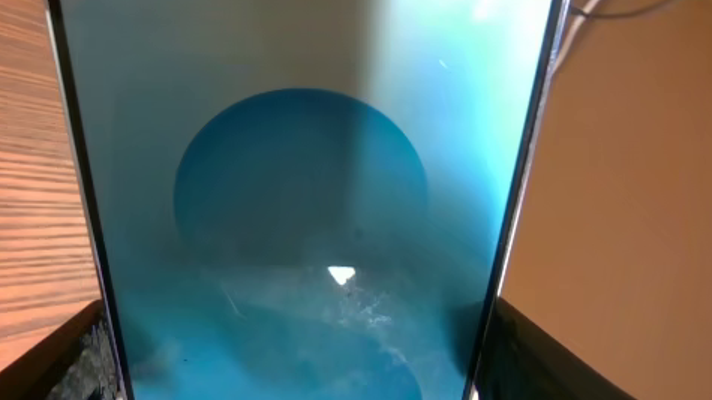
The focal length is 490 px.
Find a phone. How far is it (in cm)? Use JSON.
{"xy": [306, 30], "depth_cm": 7.0}
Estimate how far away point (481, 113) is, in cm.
7.6
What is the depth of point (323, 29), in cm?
7.0
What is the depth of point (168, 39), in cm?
7.0
